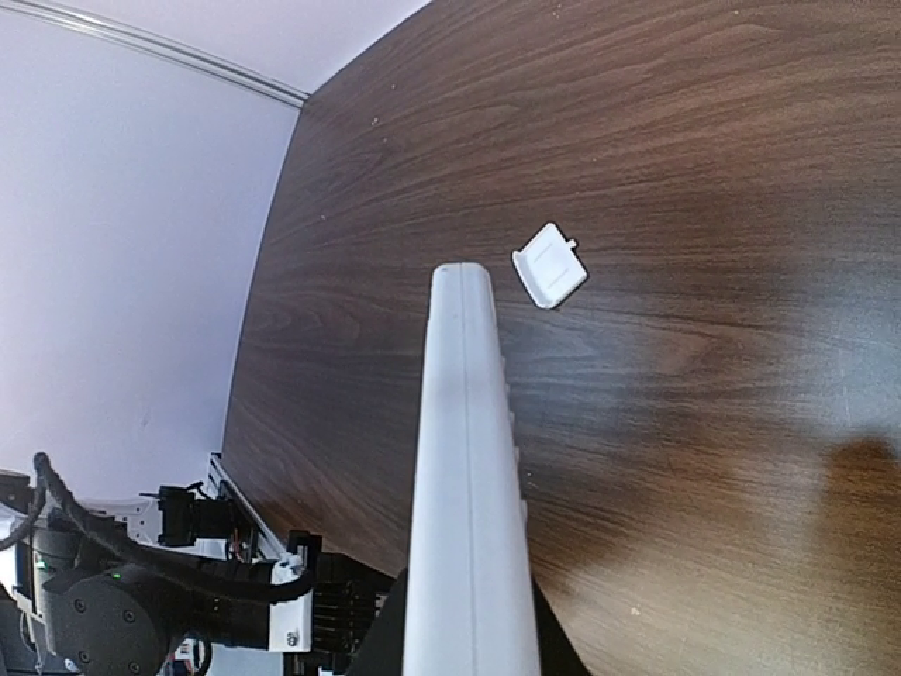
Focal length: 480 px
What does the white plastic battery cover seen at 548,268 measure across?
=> ~4.2 centimeters.
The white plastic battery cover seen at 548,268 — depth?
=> ~29.1 centimeters.
